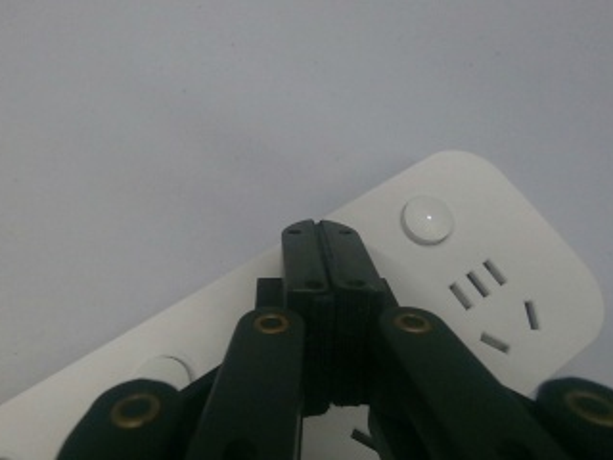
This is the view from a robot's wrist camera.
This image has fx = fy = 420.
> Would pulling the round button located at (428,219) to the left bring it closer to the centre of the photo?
yes
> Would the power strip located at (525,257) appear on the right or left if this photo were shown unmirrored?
right
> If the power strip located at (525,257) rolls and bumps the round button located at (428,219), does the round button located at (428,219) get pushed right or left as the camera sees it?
left
